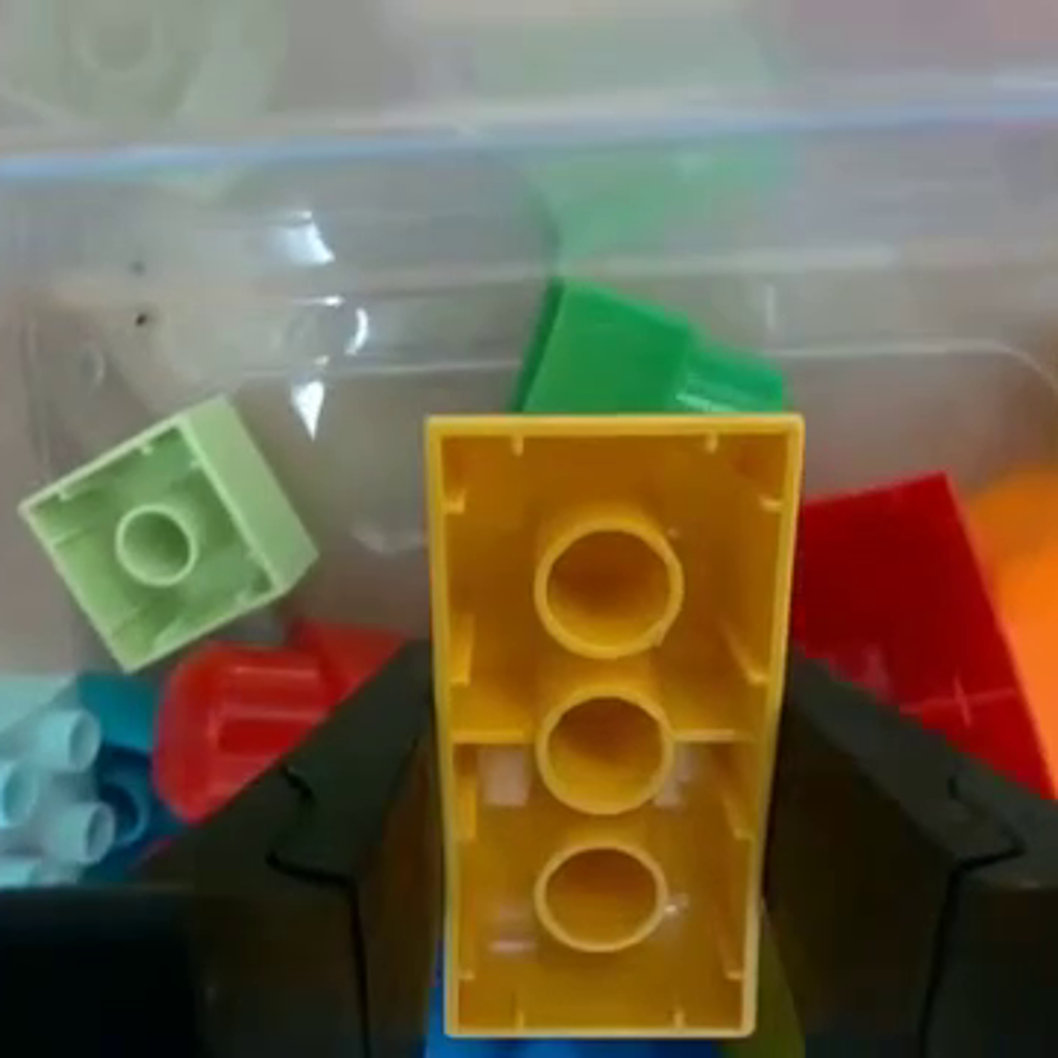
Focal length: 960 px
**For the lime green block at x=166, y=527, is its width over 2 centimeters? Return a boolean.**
true

